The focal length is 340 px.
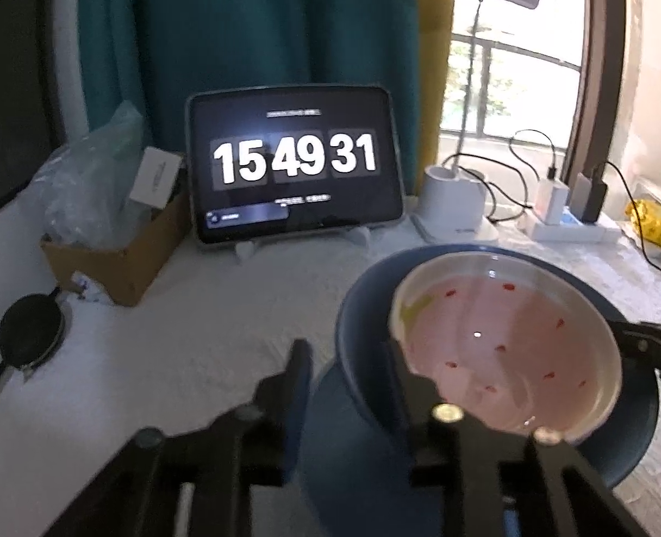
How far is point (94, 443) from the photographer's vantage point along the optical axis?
0.168 metres

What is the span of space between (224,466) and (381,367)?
0.251 feet

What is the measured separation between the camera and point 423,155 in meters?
0.423

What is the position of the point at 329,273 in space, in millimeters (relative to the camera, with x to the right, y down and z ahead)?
(-1, 5, 327)

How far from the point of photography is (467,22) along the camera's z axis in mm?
1370

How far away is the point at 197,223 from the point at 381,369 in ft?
0.919

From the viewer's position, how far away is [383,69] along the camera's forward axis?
34.7 cm

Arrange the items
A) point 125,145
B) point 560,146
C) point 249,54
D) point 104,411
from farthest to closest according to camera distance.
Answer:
point 560,146, point 249,54, point 125,145, point 104,411

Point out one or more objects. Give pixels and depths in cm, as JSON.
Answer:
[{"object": "tablet clock", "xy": [293, 163], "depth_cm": 35.4}, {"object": "cardboard box", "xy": [112, 264], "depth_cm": 25.2}]

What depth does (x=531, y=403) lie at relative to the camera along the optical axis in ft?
0.477

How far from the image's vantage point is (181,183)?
0.334 meters

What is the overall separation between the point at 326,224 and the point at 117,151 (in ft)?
0.775

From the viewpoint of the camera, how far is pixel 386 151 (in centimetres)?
37.7

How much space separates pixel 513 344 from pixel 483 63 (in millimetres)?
1972

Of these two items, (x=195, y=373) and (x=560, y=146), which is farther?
(x=560, y=146)

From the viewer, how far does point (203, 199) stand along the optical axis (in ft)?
1.096

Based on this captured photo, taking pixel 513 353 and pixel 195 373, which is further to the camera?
pixel 195 373

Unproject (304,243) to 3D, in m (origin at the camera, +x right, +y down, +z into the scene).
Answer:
(-0.029, -0.028, 0.370)
